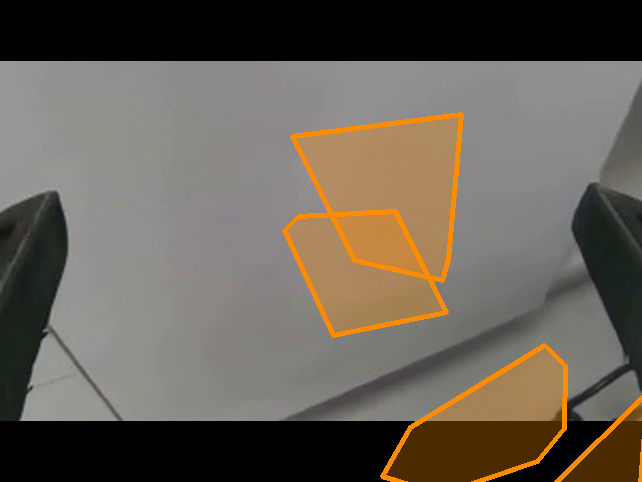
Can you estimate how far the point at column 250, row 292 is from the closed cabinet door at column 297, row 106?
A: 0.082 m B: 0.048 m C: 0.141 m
C
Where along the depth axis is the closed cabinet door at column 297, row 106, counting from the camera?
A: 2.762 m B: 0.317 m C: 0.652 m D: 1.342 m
B
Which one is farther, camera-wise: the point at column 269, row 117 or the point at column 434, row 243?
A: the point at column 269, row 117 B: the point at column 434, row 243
B
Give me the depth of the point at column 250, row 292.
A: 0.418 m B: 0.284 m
A
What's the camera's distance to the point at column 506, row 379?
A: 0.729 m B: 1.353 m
A
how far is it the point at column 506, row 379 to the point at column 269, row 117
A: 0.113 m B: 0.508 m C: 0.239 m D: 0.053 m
B
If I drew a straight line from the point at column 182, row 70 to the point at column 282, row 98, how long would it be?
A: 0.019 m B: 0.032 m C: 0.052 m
C
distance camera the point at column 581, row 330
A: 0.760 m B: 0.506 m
A
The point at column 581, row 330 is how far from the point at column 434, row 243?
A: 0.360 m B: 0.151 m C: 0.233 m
A
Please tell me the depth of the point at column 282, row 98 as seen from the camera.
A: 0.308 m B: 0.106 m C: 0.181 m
A
